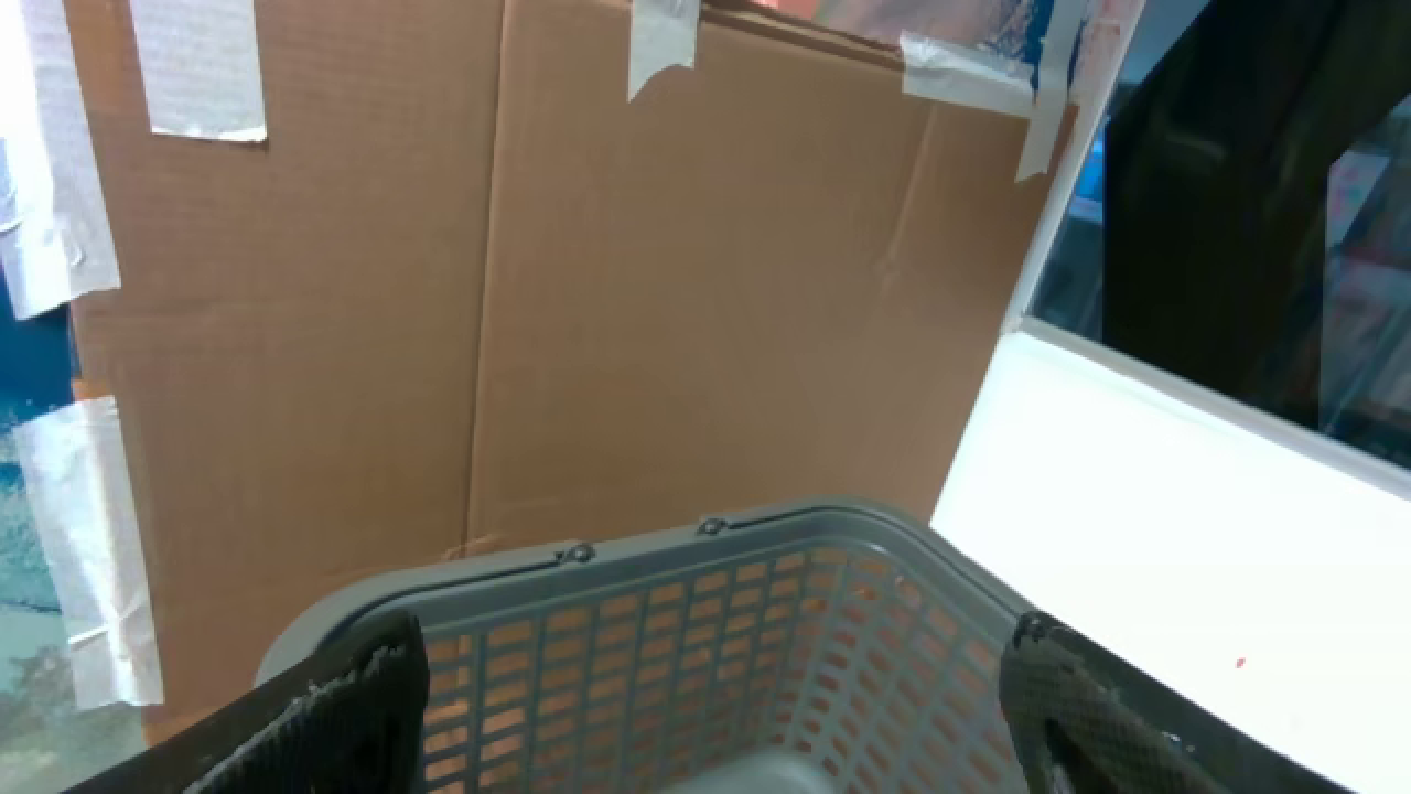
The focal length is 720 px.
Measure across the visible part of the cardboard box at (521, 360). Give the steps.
Actual span ≈ 77.6 cm
Endpoints: (85, 370), (989, 351)
Span in the image = √((989 - 85)² + (370 - 351)²) = 904 px
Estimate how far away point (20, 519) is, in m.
0.387
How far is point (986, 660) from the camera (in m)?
0.472
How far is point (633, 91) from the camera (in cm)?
45.6
